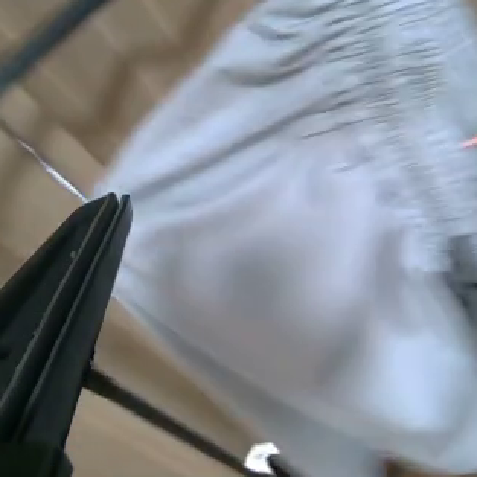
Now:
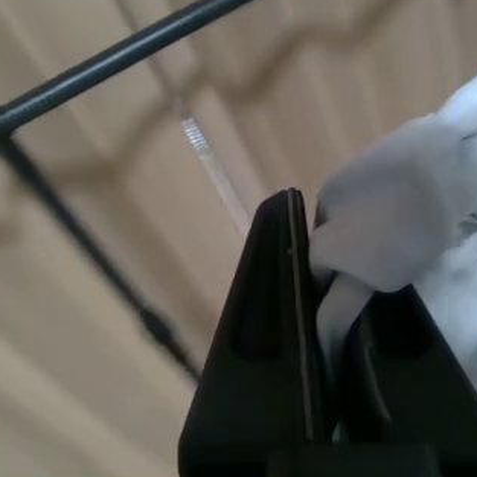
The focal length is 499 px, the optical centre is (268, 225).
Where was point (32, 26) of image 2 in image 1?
out of view
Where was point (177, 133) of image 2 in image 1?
[40, 178]
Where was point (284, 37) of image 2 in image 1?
[116, 63]
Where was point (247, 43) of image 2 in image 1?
[83, 76]
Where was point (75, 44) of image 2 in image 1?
out of view
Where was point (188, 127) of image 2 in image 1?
[49, 170]
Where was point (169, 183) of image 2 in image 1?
[49, 228]
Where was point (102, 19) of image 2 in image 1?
out of view
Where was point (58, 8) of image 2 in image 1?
out of view
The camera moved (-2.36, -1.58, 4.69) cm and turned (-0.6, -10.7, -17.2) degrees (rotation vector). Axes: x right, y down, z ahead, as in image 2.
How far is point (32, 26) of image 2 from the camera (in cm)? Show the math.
Match in image 1: out of view, so can't triangulate
Depth ~ 53.5 cm
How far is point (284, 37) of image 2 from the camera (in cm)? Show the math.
Match in image 1: (116, 63)
Lens distortion: small
With the camera's turn undone = (116, 63) rotated by (0.6, 10.7, 17.2) degrees = (265, 39)
Parallax in x = 265 - 284 = -19 px
Pixels from centre = 265 - 268 = -3 px
Depth = (focal length * move right - pixels from centre * move ahead) / parallax = (499 * (-2.36) - (-3) * 4.69) / (-19) = (-1177.64 - (-14.07)) / (-19) = -1163.57 / (-19) = 61.2 cm
